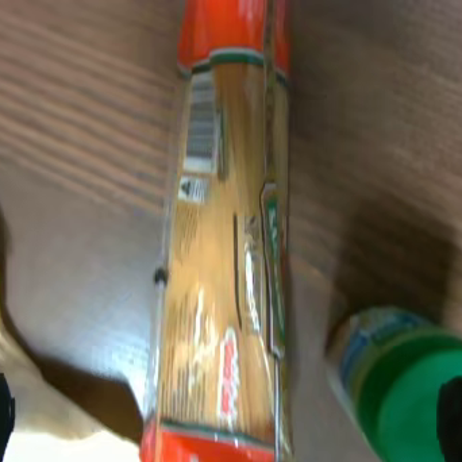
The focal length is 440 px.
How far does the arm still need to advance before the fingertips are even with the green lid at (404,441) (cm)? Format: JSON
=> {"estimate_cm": 6}
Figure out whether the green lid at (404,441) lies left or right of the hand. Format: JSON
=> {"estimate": "right"}
